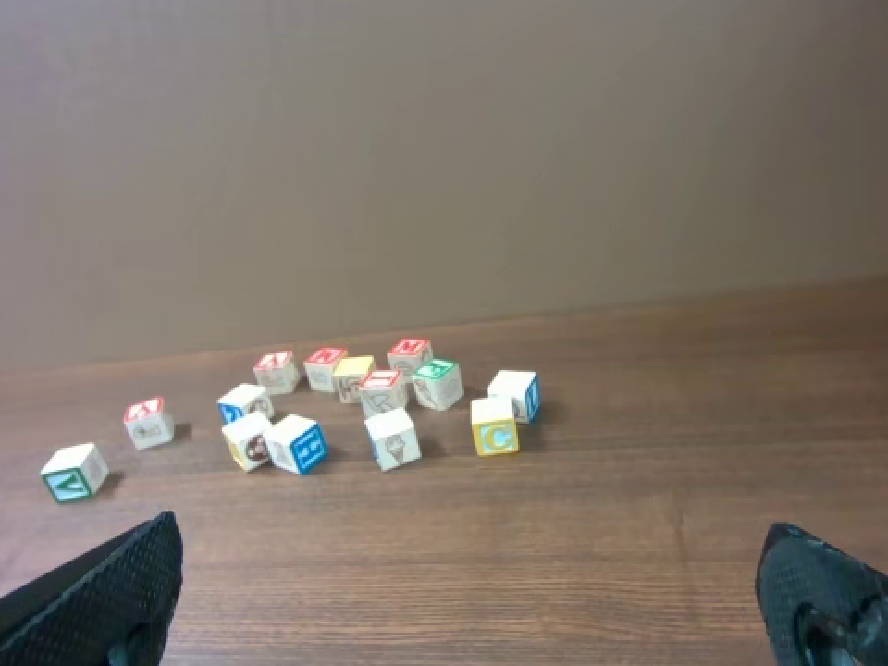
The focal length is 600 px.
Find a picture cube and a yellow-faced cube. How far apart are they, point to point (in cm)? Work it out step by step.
Picture cube: pixel (74, 472), depth ≈ 44.7 cm
Yellow-faced cube: pixel (494, 424), depth ≈ 41.9 cm
Gap across the image ≈ 31.7 cm
Depth gap = 44.7 - 41.9 = 2.8 cm
Straight-line distance = √(gap across the image² + depth gap²) = √(31.7² + 2.8²) = 31.8 cm
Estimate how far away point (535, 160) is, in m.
0.564
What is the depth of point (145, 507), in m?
0.438
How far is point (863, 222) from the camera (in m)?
0.560
